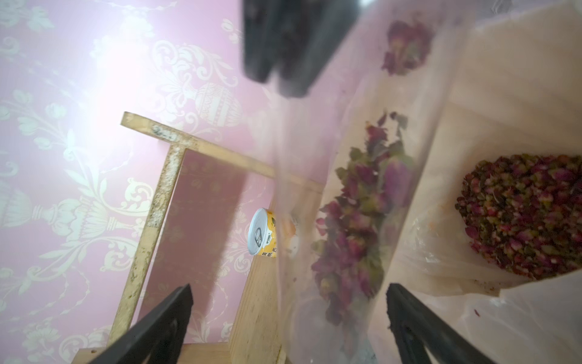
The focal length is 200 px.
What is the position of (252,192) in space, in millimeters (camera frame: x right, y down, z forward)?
(-89, 32, 497)

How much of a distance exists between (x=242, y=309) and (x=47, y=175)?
16.80 inches

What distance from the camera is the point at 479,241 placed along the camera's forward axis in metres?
0.28

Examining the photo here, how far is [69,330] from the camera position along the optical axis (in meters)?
0.39

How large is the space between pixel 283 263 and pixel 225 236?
0.19 meters

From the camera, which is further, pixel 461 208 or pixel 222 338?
pixel 222 338

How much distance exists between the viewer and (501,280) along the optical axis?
258 millimetres

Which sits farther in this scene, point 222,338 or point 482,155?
point 222,338

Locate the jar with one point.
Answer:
(352, 204)

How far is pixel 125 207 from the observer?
399 millimetres

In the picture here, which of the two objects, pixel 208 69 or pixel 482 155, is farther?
pixel 208 69

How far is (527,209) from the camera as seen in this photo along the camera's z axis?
243 millimetres

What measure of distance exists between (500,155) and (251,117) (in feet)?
1.43

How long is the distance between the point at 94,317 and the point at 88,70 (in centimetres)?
43.5

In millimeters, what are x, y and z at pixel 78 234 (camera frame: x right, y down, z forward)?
(-387, 97, 374)

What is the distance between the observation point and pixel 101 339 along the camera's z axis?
1.348ft

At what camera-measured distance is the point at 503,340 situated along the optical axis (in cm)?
10.6

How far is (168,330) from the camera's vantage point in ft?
0.26
